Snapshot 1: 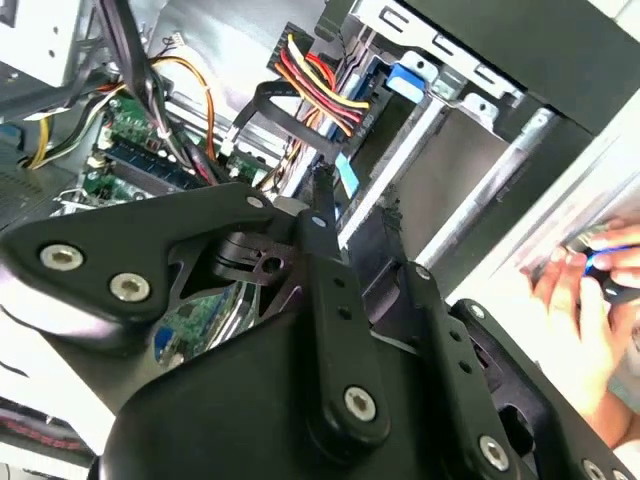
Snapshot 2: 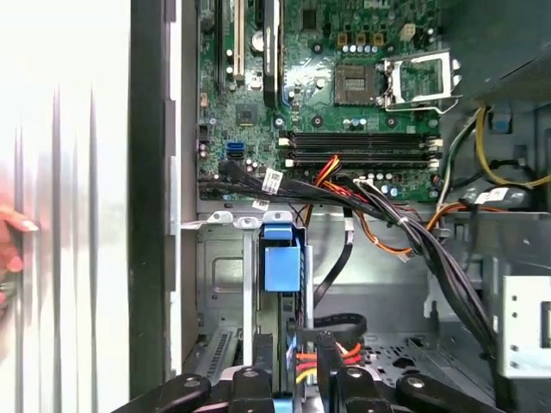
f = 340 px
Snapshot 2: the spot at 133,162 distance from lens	7.3 inches
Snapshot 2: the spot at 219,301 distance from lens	13.9 inches
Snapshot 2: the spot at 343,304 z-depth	14.2 inches
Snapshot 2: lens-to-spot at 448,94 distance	12.6 inches
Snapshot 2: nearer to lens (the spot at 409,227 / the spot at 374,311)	the spot at 409,227
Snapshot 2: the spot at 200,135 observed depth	13.2 inches
